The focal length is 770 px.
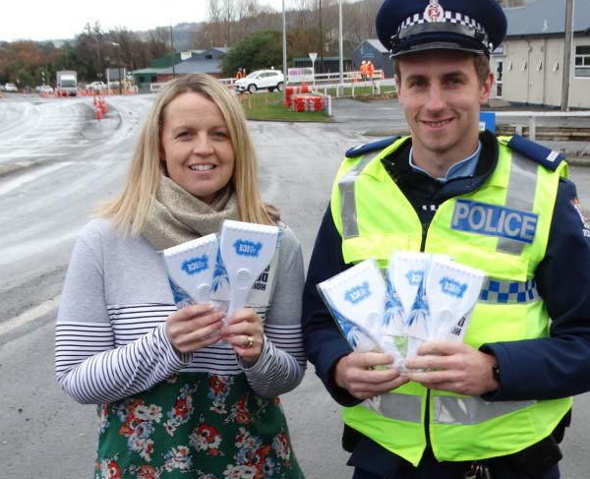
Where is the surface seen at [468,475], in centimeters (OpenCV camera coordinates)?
(47, 63, 208)

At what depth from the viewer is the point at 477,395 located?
1969 mm

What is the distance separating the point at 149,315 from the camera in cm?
231

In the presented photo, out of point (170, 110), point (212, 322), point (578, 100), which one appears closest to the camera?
point (212, 322)

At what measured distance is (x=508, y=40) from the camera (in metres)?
34.6

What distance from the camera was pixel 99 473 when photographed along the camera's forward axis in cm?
232

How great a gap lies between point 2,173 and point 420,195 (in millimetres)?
16357

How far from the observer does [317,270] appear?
2283 mm

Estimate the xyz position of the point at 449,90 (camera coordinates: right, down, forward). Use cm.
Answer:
(42, -40, 210)

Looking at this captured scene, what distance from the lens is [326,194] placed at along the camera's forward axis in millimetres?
12565

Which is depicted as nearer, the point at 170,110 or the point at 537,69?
the point at 170,110

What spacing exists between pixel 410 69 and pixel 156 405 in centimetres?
122

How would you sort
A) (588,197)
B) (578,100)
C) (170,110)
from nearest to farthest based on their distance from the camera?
(170,110), (588,197), (578,100)

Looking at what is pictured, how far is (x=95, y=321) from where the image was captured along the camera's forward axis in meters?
2.28

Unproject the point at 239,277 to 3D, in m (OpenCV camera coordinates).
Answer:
(-0.15, 0.10, 2.05)

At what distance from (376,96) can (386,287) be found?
4305 cm

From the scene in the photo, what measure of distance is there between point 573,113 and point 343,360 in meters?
15.6

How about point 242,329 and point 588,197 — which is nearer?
point 242,329

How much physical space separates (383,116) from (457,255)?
30.4 metres

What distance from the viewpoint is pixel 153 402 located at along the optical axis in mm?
2301

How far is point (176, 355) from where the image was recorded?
2.15 meters

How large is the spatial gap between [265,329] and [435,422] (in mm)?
617
